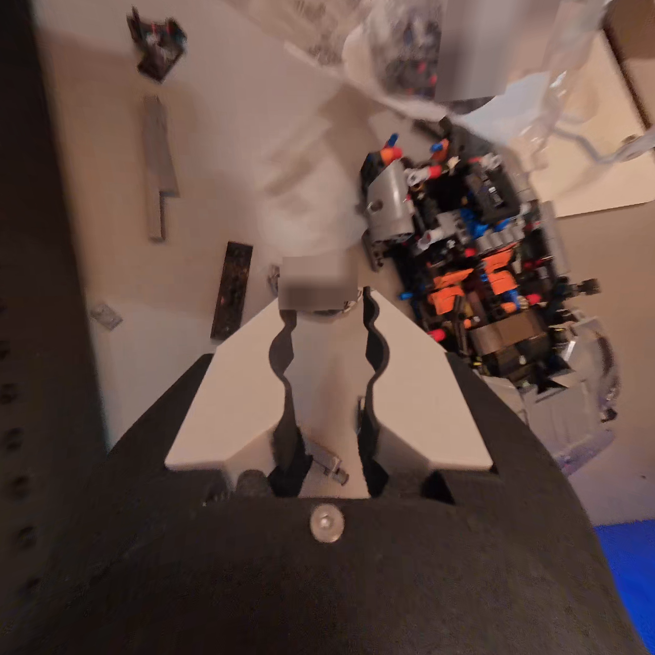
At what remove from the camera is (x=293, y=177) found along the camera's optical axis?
210mm

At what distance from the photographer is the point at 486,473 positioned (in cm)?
6.2

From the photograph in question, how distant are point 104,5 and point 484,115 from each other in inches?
10.69

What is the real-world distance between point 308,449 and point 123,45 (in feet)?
0.988

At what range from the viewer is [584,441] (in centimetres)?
17.4

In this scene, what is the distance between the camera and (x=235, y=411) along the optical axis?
0.244 feet

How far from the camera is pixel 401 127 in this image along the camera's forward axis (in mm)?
234

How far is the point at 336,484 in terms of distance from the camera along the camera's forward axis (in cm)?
18.3

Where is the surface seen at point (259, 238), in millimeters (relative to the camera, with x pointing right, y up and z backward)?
(-46, 61, -198)

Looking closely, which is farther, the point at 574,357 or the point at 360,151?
the point at 360,151

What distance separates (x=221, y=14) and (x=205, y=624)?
33.9cm

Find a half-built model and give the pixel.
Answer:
[491, 274]

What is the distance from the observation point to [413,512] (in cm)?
5.1

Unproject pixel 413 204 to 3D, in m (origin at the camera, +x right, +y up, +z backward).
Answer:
(0.058, 0.083, -0.194)

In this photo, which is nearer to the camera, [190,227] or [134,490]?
[134,490]

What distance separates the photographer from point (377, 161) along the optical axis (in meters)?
0.196

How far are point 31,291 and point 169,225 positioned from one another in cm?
7.8

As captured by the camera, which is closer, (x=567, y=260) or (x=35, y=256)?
(x=35, y=256)
